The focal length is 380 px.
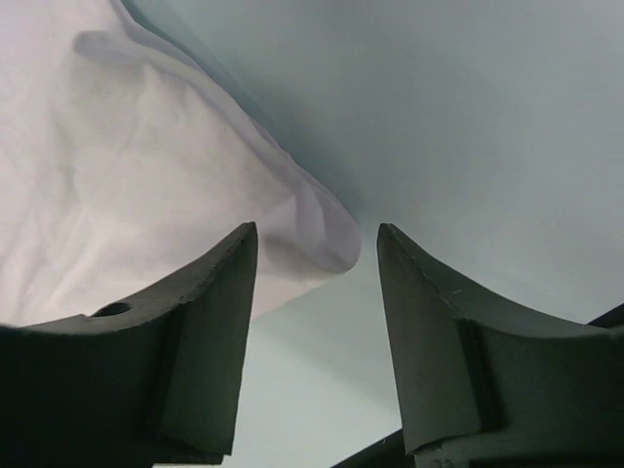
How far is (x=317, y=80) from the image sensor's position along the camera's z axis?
0.155 m

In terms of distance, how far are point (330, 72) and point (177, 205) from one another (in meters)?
0.103

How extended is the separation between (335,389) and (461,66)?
0.626 feet

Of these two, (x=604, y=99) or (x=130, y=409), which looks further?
(x=604, y=99)

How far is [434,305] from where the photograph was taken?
8.1cm

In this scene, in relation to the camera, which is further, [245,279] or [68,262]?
[68,262]

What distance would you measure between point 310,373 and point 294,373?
0.011 metres

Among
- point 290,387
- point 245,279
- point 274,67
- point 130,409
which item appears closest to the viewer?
point 130,409

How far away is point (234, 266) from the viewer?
0.111 meters

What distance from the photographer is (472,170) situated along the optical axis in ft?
0.500

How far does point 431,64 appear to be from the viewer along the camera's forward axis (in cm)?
14.0

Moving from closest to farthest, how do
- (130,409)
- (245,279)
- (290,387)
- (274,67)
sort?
(130,409) < (245,279) < (274,67) < (290,387)

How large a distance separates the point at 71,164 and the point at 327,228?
0.147 meters

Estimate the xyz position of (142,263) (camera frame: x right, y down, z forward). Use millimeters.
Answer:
(-98, 21, 221)

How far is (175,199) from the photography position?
0.195 metres

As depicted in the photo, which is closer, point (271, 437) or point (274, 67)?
point (274, 67)

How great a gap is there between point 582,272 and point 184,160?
18.7 cm

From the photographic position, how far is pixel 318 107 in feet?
0.526

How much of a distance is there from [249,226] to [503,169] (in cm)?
10.3

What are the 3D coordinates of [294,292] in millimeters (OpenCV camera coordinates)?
(-8, 34, 201)

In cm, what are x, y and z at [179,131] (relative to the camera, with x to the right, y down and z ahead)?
(-6.1, -4.5, 17.7)

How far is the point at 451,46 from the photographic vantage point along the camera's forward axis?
0.136 metres

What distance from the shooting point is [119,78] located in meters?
0.174
